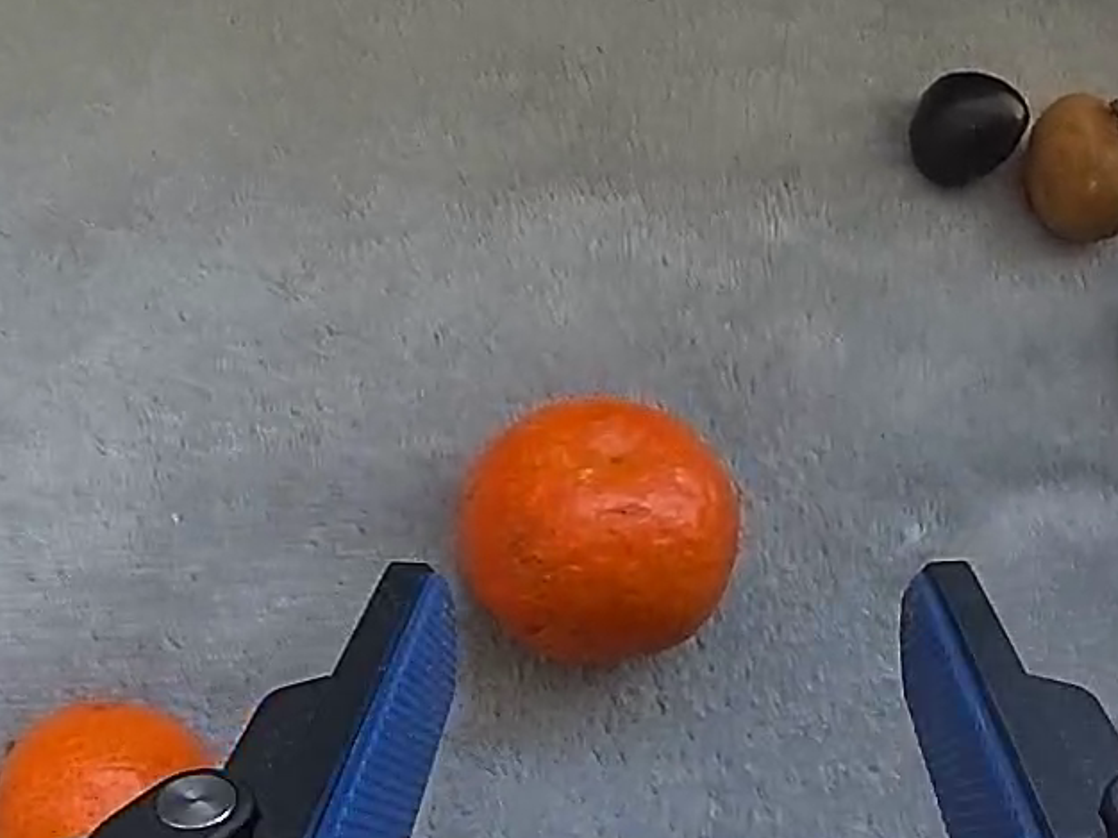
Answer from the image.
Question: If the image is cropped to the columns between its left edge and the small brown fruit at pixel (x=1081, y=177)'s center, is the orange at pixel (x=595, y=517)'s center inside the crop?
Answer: yes

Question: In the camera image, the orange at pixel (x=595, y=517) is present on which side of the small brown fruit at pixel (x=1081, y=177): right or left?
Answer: left

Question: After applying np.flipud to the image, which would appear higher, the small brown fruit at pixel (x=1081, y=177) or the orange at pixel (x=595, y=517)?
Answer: the orange

